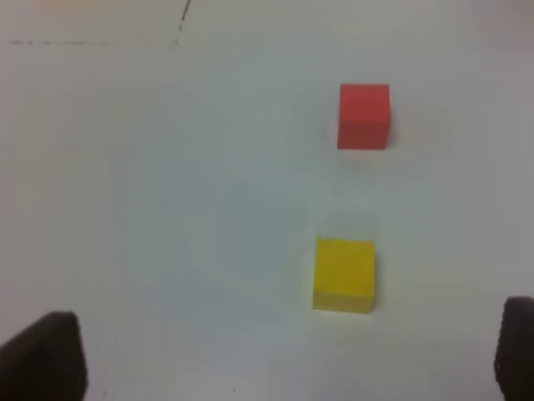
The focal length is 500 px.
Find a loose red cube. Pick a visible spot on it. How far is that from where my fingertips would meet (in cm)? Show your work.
Where the fingertips would meet: pixel (284, 332), depth ≈ 12.0 cm
Loose red cube: pixel (365, 115), depth ≈ 40.6 cm
Ahead = object depth - fingertip depth = 40.6 - 12.0 = 28.6 cm
Right of the fingertips ≈ 7.6 cm
Down from the fingertips ≈ -10.2 cm
Total distance = sqrt(ahead^2 + right^2 + down^2) = sqrt(28.6^2 + 7.6^2 + (-10.2)^2) = 31.3 cm
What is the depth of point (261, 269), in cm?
37.9
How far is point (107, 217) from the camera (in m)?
0.41
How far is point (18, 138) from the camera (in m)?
0.46
